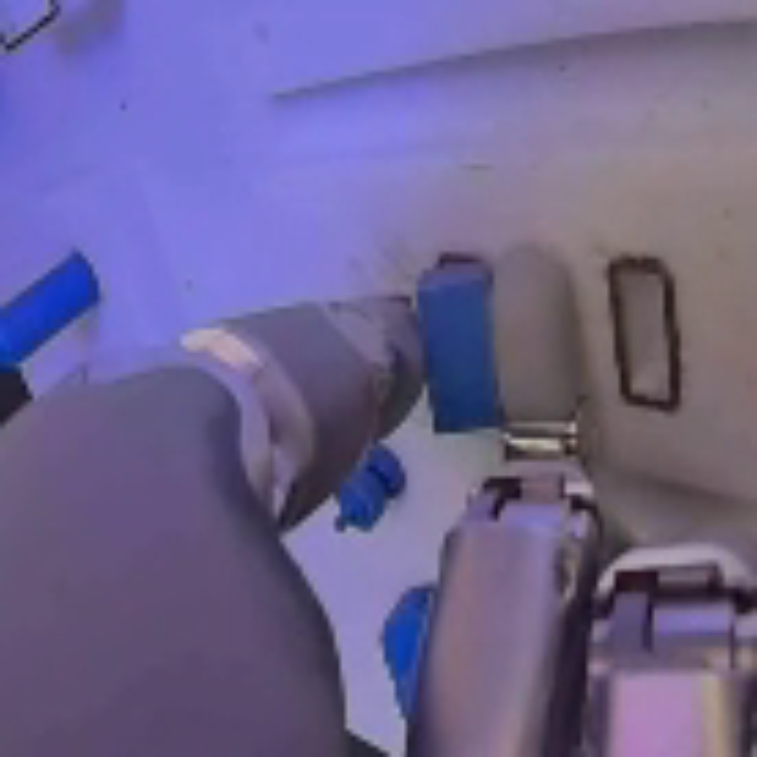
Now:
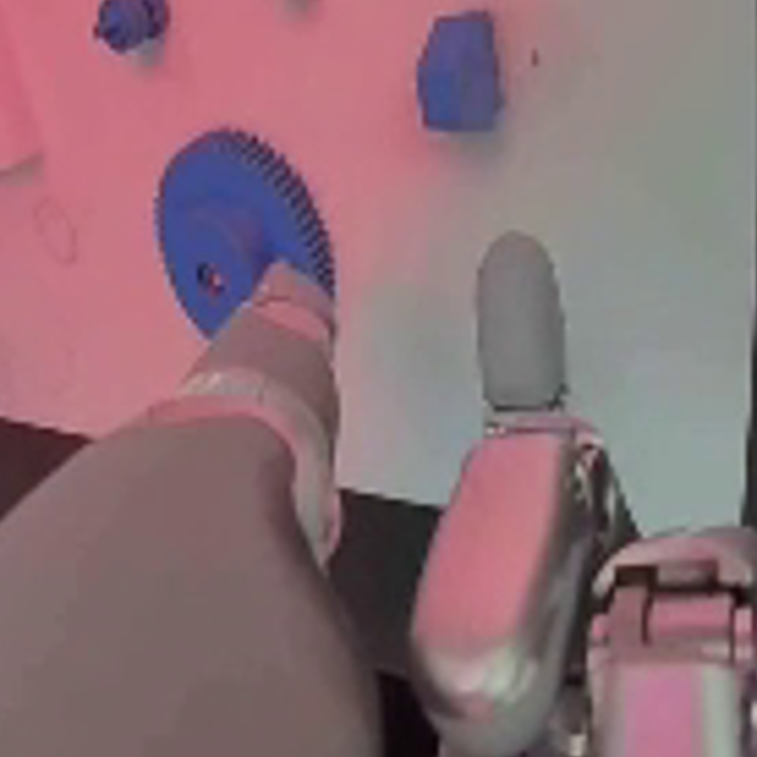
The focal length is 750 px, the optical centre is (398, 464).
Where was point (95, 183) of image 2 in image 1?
[315, 561]
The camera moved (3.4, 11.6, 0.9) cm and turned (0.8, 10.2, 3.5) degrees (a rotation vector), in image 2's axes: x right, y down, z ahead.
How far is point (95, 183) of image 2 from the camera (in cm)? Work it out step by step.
In image 1: (315, 561)
Lens distortion: too large to triangulate
Depth by eye ~ 25.1 cm
